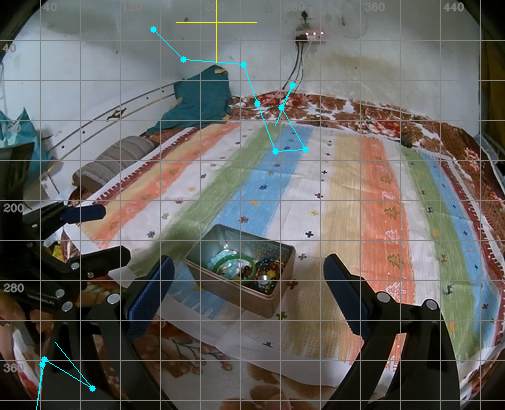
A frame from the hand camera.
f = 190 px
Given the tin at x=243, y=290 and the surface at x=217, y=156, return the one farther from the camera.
The surface at x=217, y=156

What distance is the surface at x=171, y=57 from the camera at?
Around 40.8 inches

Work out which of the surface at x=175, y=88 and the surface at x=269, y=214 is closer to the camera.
The surface at x=269, y=214

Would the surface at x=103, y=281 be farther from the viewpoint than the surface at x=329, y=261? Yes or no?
Yes

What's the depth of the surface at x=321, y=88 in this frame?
Around 35.3 inches

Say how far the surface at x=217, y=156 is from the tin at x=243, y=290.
Around 20.1 inches

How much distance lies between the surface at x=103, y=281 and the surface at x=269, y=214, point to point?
Around 13.8 inches

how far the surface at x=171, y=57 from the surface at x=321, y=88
Around 43.0 inches

